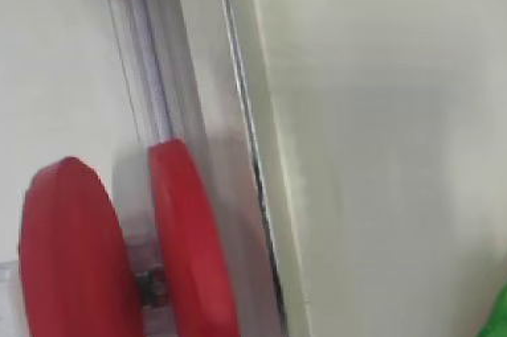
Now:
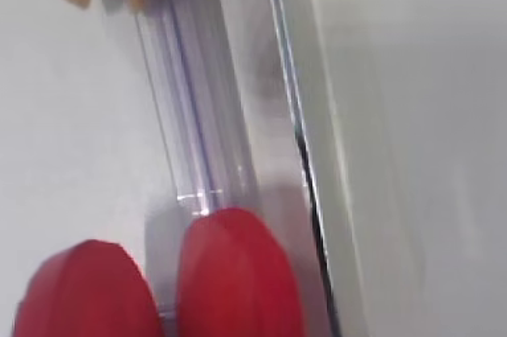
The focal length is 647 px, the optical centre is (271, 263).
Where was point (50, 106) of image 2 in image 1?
[35, 66]
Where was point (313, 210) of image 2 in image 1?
[253, 158]
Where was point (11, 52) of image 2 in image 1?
[2, 20]
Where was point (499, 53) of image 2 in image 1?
[398, 34]
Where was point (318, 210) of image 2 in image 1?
[256, 157]
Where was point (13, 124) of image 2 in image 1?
[3, 80]
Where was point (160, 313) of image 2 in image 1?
[125, 239]
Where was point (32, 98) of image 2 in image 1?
[19, 59]
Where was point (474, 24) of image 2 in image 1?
[379, 11]
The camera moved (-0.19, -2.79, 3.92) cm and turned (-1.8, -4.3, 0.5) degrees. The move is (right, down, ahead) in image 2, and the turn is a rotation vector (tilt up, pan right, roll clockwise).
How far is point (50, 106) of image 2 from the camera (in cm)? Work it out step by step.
Same point in image 1: (35, 66)
Lens distortion: small
With the camera's turn undone = (35, 66) rotated by (1.8, 4.3, -0.5) degrees = (85, 50)
Parallax in y = 50 - 106 = -56 px
Pixels from centre = 50 - 263 = -213 px
Depth = (focal length * move down - pixels from centre * move ahead) / parallax = (647 * (-2.79) - (-213) * 3.92) / (-56) = (-1805.13 - (-834.96)) / (-56) = -970.17 / (-56) = 17.3 cm
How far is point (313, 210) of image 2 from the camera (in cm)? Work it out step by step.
Same point in image 1: (253, 158)
Lens distortion: small
With the camera's turn undone = (253, 158) rotated by (1.8, 4.3, -0.5) degrees = (301, 137)
Parallax in y = 137 - 210 = -73 px
Pixels from centre = 137 - 263 = -126 px
Depth = (focal length * move down - pixels from centre * move ahead) / parallax = (647 * (-2.79) - (-126) * 3.92) / (-73) = (-1805.13 - (-493.92)) / (-73) = -1311.21 / (-73) = 18.0 cm
